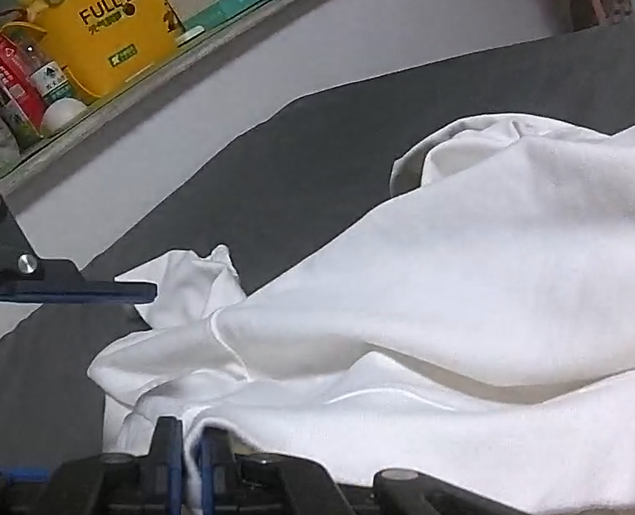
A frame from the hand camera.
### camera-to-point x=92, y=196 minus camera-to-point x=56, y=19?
-35.1cm.

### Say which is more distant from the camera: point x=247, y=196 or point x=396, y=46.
Point x=396, y=46.

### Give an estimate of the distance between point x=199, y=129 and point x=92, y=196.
19.6cm.

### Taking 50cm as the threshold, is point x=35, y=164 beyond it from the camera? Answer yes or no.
Yes.

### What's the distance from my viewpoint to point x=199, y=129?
86.6cm.

